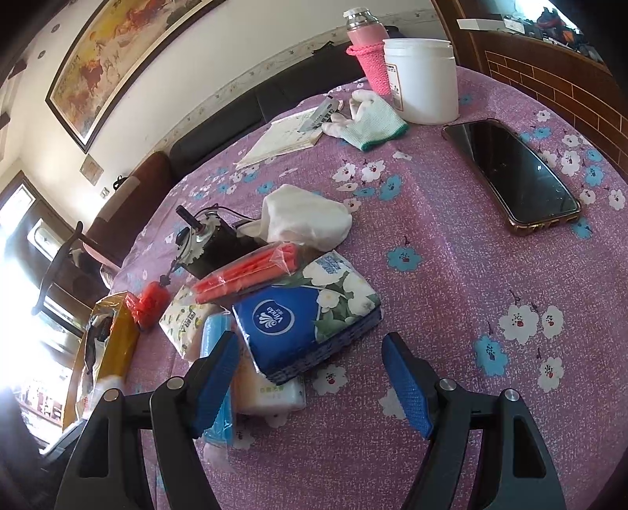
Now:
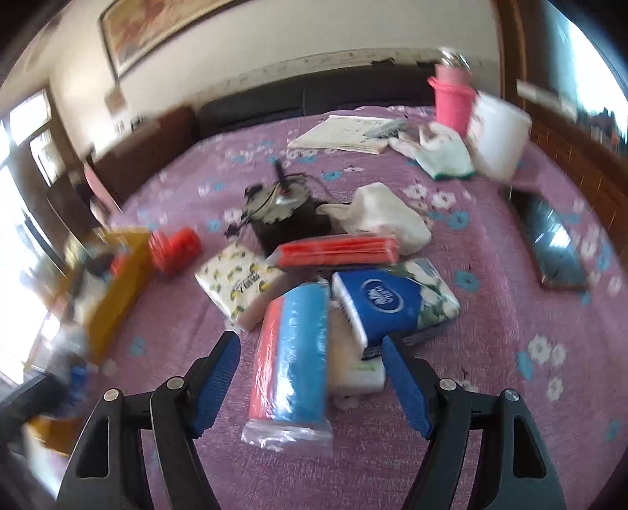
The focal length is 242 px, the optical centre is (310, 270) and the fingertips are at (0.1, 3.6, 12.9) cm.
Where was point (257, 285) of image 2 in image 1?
[194, 322]
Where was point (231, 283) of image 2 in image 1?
[178, 325]
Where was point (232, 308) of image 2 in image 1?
[180, 347]
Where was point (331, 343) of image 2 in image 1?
[240, 370]
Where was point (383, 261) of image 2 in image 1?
[279, 274]
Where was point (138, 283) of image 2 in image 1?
[130, 338]
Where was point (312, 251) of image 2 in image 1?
[217, 283]
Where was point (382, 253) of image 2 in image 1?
[273, 266]
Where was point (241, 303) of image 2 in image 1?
[184, 342]
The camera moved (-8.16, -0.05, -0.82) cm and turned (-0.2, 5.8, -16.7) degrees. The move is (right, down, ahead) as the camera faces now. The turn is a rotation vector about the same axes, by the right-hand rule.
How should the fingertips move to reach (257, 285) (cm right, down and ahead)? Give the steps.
In image 1: (194, 322)
Lens distortion: too large to triangulate
Depth ~ 17.5 cm
Right of the camera = (x - centre x) * depth / focal length = (257 - 310) * 17.5 / 242 = -3.8 cm
Down from the camera = (y - centre y) * depth / focal length = (285 - 270) * 17.5 / 242 = 1.1 cm
Offset = (right, down, depth) - fingertips = (-3.8, 1.1, 17.5) - (0.1, 3.6, 12.9) = (-3.9, -2.5, 4.6) cm
Between the fingers? no
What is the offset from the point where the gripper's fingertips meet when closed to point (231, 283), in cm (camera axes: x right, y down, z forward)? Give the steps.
In image 1: (178, 325)
Lens distortion: too large to triangulate
Depth ~ 18.1 cm
Right of the camera ~ -6.2 cm
Down from the camera ~ 1.0 cm
Offset = (right, down, depth) - fingertips = (-6.2, 1.0, 18.1) - (0.1, 3.6, 12.9) = (-6.3, -2.6, 5.2) cm
Between the fingers? no
